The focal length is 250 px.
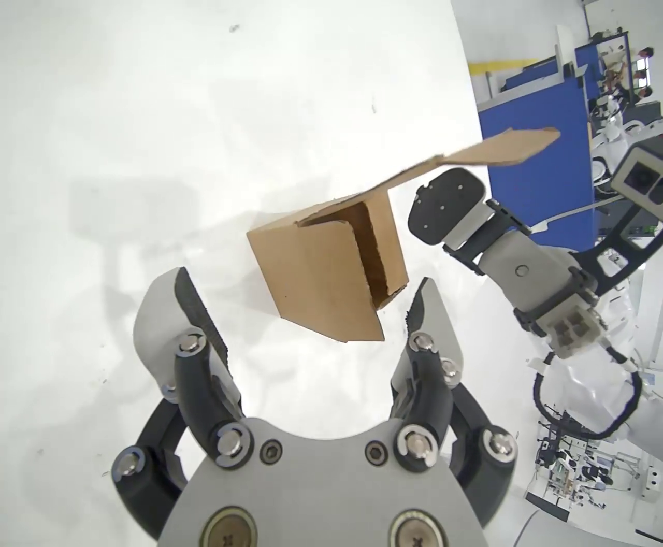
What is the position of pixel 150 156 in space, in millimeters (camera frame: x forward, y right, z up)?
(153, -110, 79)

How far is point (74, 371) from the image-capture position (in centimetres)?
13.6

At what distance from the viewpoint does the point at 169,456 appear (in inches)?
2.90

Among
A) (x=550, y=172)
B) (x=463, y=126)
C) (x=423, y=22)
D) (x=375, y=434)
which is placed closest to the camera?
(x=375, y=434)

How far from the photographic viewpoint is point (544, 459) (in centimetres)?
426.4

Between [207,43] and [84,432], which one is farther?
[207,43]

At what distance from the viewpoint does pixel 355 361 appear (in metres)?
0.284

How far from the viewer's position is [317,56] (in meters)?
0.224

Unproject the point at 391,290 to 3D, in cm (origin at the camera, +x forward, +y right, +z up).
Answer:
(17.4, 4.8, -0.7)

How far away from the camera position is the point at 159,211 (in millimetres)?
159

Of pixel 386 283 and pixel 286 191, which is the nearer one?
pixel 386 283

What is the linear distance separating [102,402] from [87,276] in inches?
3.12

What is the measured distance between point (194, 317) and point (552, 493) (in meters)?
7.690

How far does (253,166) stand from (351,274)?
0.133 metres

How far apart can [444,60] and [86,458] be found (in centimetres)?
60.1

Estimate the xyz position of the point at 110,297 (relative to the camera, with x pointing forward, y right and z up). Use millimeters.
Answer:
(146, -130, -11)

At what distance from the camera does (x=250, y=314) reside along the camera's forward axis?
203 millimetres

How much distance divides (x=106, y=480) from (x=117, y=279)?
133 mm

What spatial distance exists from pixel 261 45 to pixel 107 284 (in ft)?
0.705

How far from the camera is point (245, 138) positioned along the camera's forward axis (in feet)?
0.624

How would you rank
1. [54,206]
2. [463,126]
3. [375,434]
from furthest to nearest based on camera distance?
[463,126] > [54,206] > [375,434]

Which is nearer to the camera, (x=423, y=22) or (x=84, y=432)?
(x=84, y=432)

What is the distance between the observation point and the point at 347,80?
0.249 metres
